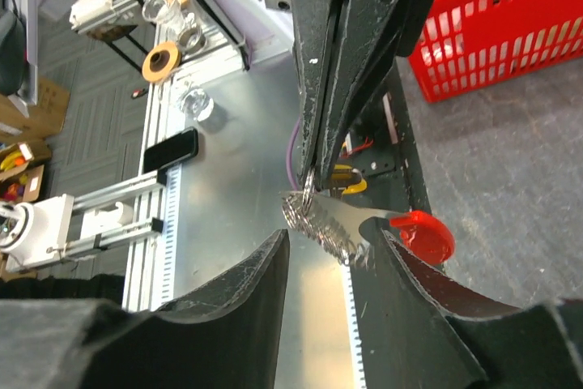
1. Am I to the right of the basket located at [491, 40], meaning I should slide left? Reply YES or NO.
NO
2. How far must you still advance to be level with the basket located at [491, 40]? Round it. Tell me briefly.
0.37 m in the pointing direction.
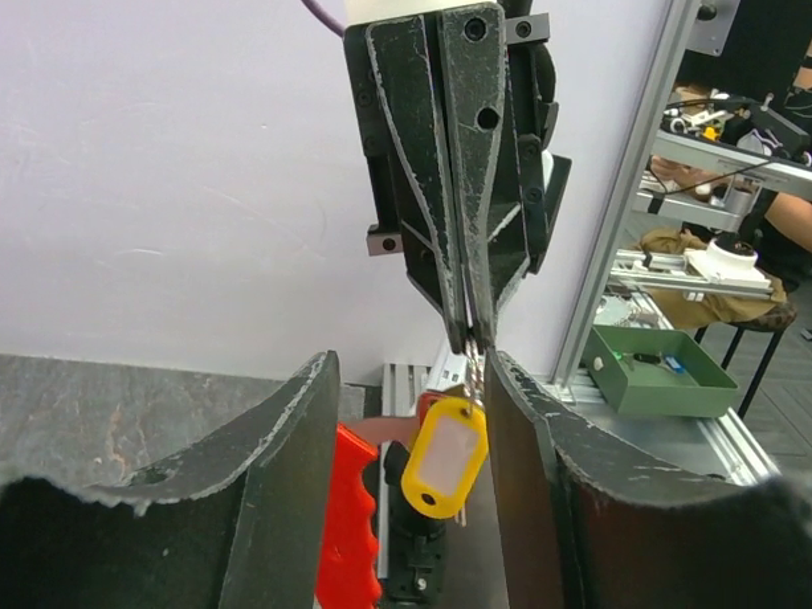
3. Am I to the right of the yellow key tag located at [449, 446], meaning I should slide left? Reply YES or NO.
NO
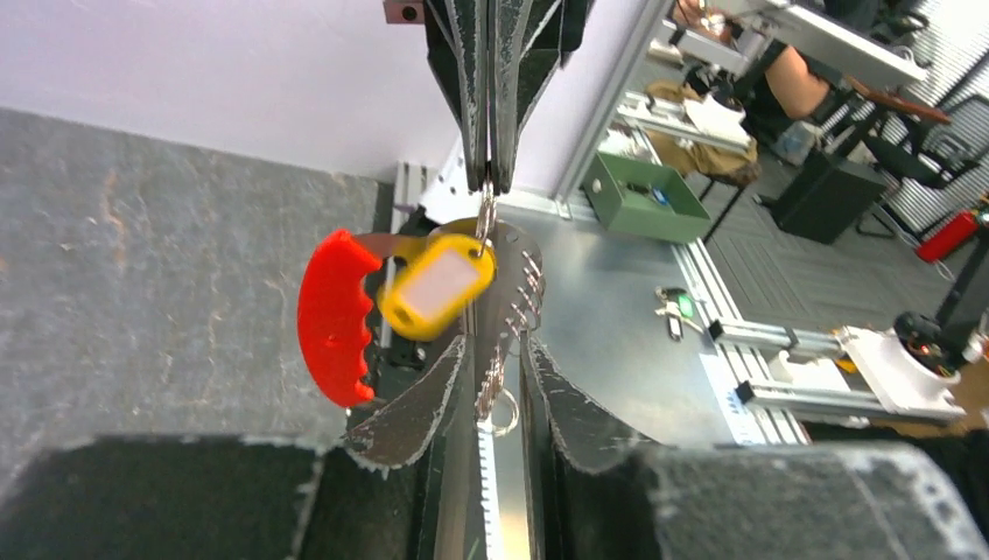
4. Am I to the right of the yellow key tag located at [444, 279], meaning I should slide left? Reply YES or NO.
YES
